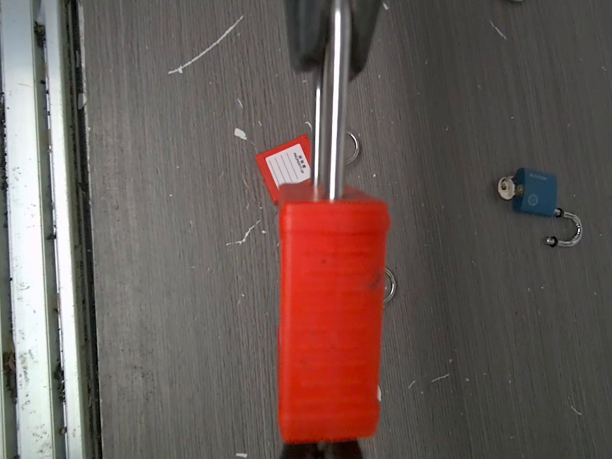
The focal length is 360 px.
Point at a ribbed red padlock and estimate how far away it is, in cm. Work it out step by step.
Position in the image: (330, 234)
Endpoints: (332, 441), (334, 201)
Apparent span = √((334 - 332)² + (441 - 201)²) = 240 px
True span ≈ 4.4 cm
Distance from the camera = focal length × true span / apparent span = 360 × 4.4 / 240 = 6.6 cm
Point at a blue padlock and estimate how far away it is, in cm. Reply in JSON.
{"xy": [529, 188], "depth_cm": 33.1}
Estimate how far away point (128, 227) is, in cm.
28.1
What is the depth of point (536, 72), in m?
0.364
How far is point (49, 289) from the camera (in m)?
0.268
